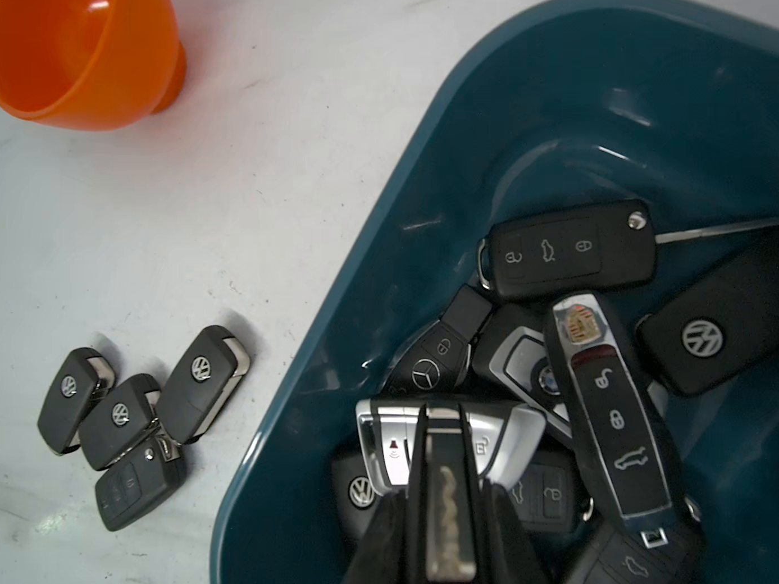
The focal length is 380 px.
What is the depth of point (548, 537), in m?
0.160
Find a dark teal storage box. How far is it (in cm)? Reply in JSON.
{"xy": [625, 93], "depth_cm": 13.5}
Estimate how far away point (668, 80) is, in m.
0.120
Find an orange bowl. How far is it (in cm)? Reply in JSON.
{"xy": [82, 21], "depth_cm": 23.3}
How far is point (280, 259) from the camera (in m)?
0.215
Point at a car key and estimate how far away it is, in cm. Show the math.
Pixel: (580, 247)
Opposite edges: (626, 200), (637, 284)
Apparent size = √((637 − 626)² + (284 − 200)²) = 85 px
Physical size ≈ 3.1 cm
Distance = focal length × physical size ÷ apparent size = 380 × 3.1 ÷ 85 = 13.9 cm
